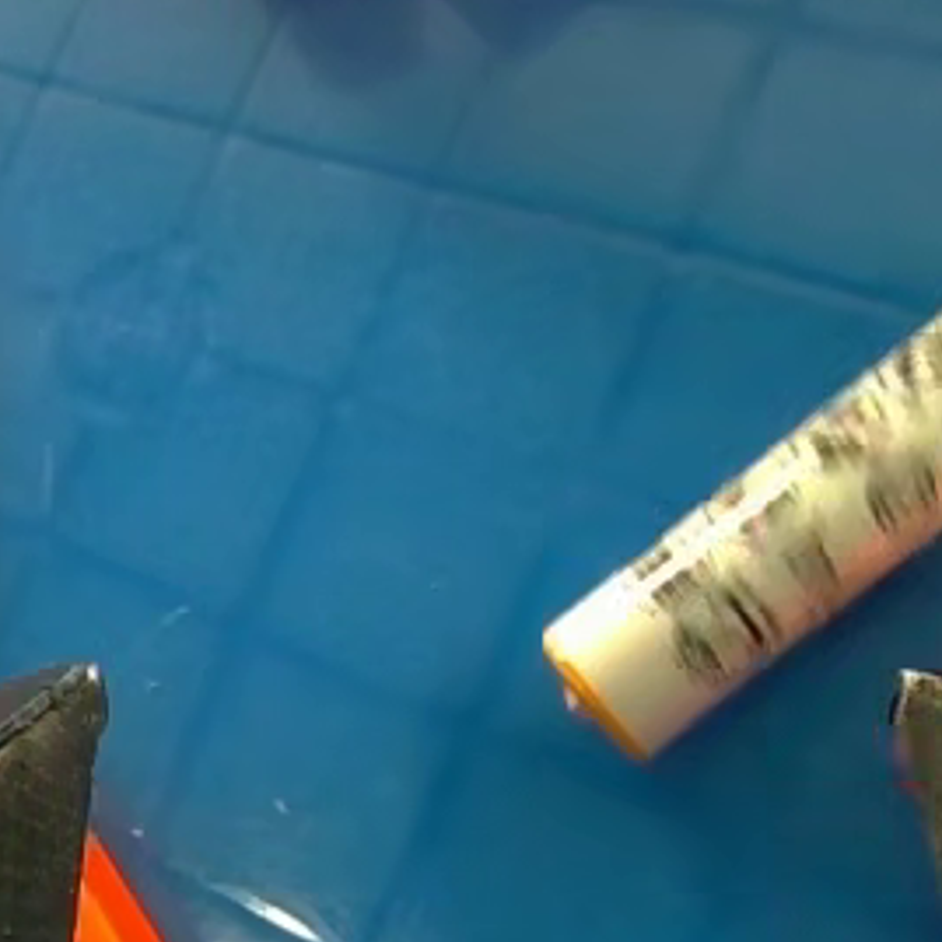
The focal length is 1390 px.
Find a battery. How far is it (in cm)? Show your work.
Location: (821, 520)
Endpoints: (768, 449), (871, 582)
Size in the image = sqrt((871 - 768)^2 + (582 - 449)^2) = 168 px
Real size ≈ 1.5 cm
Distance = focal length * real size / size in the image = 1390 * 1.5 / 168 = 12.4 cm
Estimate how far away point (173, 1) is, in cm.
17.1
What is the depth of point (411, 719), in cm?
14.1
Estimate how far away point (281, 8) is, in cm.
16.5
